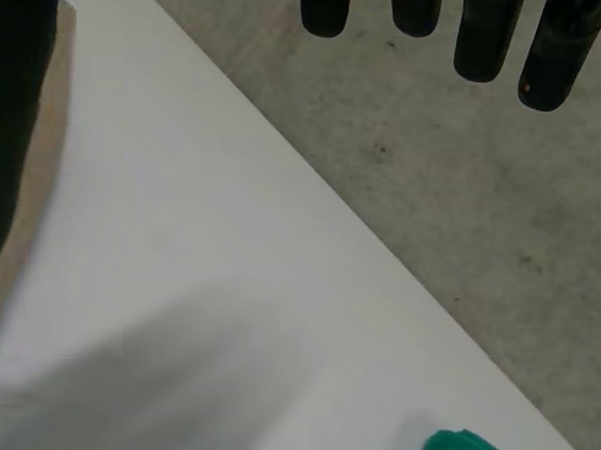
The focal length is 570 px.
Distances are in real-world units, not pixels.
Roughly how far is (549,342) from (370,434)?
1.109 ft

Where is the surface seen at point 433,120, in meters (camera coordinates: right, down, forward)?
(0.149, -0.116, 0.640)

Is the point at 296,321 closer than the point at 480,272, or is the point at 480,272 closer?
the point at 296,321

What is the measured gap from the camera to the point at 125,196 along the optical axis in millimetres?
391

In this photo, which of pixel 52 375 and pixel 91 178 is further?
pixel 91 178

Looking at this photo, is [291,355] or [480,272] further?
[480,272]

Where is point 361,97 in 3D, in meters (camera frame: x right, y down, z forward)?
(0.071, -0.148, 0.668)

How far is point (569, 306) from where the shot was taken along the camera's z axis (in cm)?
61.9

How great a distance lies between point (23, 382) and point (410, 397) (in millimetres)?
309

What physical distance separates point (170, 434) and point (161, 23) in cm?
55.5

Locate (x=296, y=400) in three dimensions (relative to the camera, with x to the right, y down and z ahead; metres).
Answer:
(-0.003, 0.112, 0.361)

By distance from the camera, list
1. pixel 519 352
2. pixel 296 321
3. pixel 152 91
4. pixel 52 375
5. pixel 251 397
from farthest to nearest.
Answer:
pixel 519 352 → pixel 152 91 → pixel 296 321 → pixel 251 397 → pixel 52 375

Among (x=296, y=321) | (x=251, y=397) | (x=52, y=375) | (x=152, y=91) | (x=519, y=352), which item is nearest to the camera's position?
(x=52, y=375)

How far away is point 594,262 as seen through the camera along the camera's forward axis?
1.971 ft

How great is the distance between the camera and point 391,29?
2.102ft

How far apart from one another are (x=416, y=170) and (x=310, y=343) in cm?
31.0

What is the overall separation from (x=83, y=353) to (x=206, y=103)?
1.269 ft

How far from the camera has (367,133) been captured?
67.3 centimetres

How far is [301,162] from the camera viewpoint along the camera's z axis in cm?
69.1

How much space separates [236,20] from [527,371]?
545 mm

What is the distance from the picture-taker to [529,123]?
60.2cm

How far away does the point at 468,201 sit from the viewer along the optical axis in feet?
2.105

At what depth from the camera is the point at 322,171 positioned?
2.305ft
